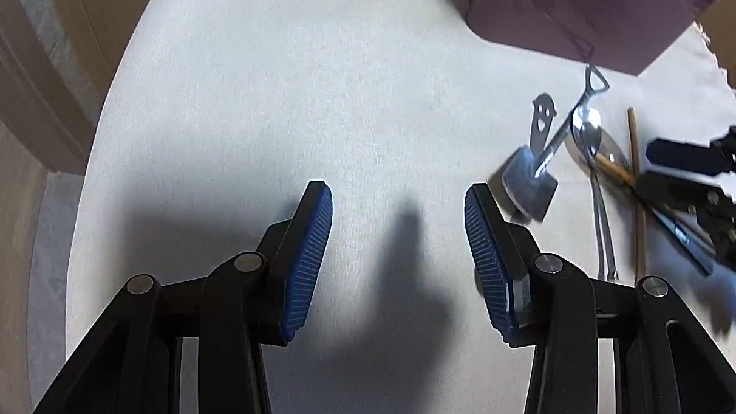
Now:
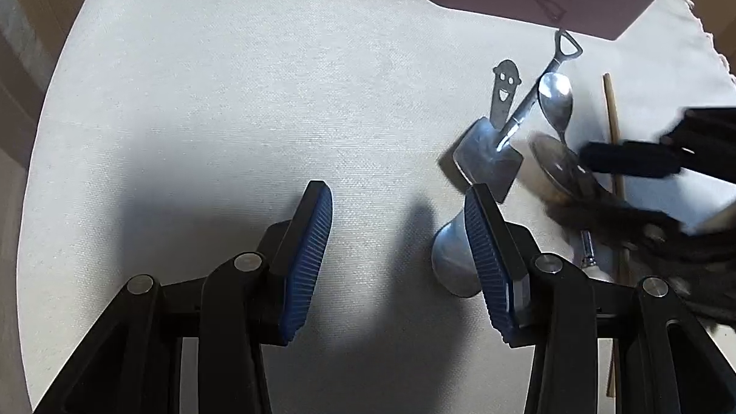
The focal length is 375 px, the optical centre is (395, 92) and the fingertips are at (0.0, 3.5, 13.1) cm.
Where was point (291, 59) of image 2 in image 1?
[354, 84]
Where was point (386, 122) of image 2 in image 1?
[441, 147]
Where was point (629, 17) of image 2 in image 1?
[652, 55]
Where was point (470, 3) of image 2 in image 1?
[512, 38]
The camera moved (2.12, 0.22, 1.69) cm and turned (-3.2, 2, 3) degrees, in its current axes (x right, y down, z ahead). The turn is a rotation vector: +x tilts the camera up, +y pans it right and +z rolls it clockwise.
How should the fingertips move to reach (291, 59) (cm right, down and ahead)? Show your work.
Same point in image 1: (354, 84)
Lens distortion: small
Without the rotation = (354, 84) rotated by (3.2, -2, -3) degrees = (340, 65)
Shift in x = 340 − 291 = 49 px
Pixels from centre = 340 − 395 = -55 px
Depth = (focal length × move right − pixels from centre × move ahead) ÷ shift = (375 × 2.12 − (-55) × 1.69) ÷ 49 = (795 − (-92.95)) ÷ 49 = 887.95 ÷ 49 = 18.1 cm
Right of the camera ≈ -5.2 cm
Down from the camera ≈ -1.6 cm
Offset = (right, down, depth) − fingertips = (-5.2, -1.6, 18.1) − (0.0, 3.5, 13.1) = (-5.2, -5.1, 5.0) cm
Would closing now pinch that exact spot? no
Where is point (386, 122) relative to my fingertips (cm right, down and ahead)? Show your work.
Same point in image 1: (441, 147)
Lens distortion: small
Without the rotation = (441, 147) rotated by (3.2, -2, -3) degrees = (430, 123)
Shift in x = 430 − 386 = 44 px
Pixels from centre = 430 − 395 = 35 px
Depth = (focal length × move right − pixels from centre × move ahead) ÷ shift = (375 × 2.12 − 35 × 1.69) ÷ 44 = (795 − 59.15) ÷ 44 = 735.85 ÷ 44 = 16.7 cm
Right of the camera = (x − centre x) × depth ÷ focal length = (386 − 395) × 16.7 ÷ 375 = -0.4 cm
Down from the camera = (y − centre y) × depth ÷ focal length = (122 − 92) × 16.7 ÷ 375 = 1.3 cm
Offset = (right, down, depth) − fingertips = (-0.4, 1.3, 16.7) − (0.0, 3.5, 13.1) = (-0.4, -2.2, 3.6) cm
Would closing now pinch that exact spot? no
